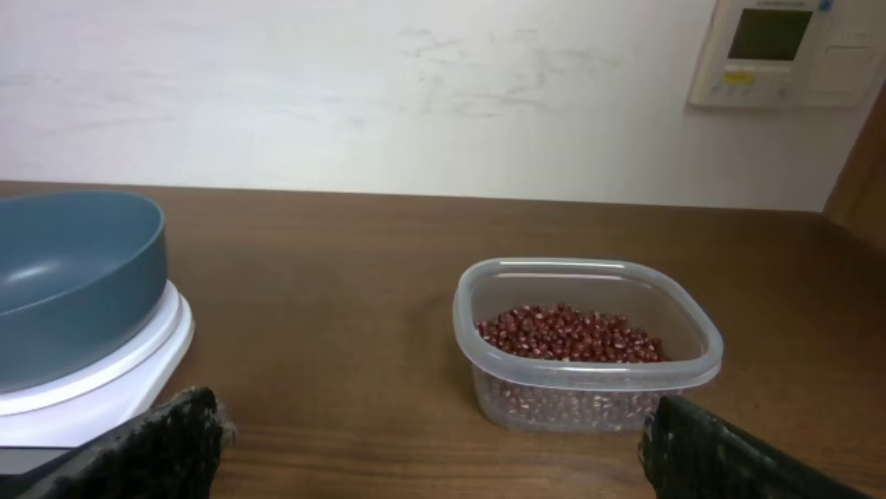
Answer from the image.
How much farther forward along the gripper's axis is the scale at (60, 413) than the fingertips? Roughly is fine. Approx. 13 cm
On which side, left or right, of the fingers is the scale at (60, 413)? Left
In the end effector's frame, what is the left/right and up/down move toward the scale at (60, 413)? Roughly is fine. Left 22 cm / down 13 cm
